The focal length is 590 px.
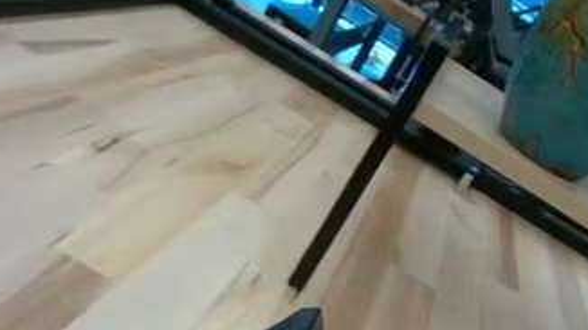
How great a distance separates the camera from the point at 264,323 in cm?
34.1

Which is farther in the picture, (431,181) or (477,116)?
(431,181)

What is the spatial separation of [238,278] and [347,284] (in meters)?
0.086

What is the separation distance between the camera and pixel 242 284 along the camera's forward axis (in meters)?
0.365

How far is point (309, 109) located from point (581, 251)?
40.1cm

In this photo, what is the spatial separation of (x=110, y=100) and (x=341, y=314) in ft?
0.825

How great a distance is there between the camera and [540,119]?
1.060ft

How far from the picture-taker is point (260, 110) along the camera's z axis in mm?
617

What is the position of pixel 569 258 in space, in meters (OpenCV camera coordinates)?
(0.342, 0.115, 0.676)

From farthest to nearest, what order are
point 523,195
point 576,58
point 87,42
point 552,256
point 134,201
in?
point 523,195 → point 552,256 → point 87,42 → point 134,201 → point 576,58

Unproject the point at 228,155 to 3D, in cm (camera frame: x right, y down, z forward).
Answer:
(-5.1, -0.6, 50.1)

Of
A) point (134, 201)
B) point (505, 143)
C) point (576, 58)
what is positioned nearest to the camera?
point (576, 58)

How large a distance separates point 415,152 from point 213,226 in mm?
398

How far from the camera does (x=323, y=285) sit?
1.316 ft

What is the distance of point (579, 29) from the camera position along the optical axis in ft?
0.980

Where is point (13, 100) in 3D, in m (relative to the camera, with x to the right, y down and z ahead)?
(-0.180, -0.041, 0.432)

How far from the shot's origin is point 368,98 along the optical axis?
2.559 feet

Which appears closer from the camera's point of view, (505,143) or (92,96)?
(505,143)

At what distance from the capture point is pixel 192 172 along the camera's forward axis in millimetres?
454

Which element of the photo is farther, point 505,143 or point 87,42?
point 87,42

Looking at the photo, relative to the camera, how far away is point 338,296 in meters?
0.396

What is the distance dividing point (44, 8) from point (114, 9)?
100mm

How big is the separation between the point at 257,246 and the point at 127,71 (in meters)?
0.229
